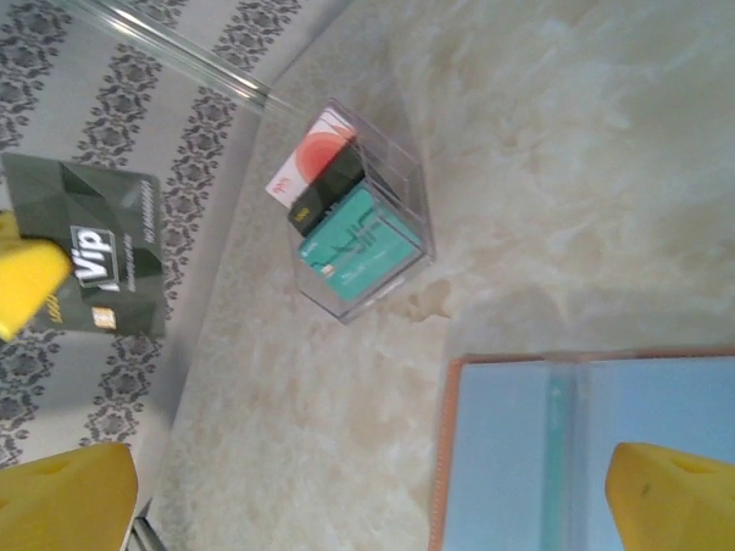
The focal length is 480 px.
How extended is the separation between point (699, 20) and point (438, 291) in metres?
0.186

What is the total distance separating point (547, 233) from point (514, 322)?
49 millimetres

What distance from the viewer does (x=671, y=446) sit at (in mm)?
164

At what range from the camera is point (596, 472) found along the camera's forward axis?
18.1 cm

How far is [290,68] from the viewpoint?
0.780m

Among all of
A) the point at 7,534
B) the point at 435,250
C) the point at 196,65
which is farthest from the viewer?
the point at 196,65

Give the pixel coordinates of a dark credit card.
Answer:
(113, 245)

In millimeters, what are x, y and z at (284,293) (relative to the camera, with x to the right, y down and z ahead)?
(-87, 19, 506)

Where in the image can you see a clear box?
(352, 221)

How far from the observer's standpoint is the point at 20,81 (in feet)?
2.252

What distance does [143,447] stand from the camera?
716 mm

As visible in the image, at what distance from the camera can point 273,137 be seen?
0.730 metres

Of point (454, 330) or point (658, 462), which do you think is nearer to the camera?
point (658, 462)

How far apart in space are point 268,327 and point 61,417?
0.386m

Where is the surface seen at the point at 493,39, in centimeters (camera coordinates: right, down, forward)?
(8.9, -16.8, 34.3)

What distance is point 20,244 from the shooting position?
0.610 feet

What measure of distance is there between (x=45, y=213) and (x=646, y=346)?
0.789 feet

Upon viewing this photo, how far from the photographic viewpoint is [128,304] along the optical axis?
0.211 meters

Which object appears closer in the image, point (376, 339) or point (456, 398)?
point (456, 398)
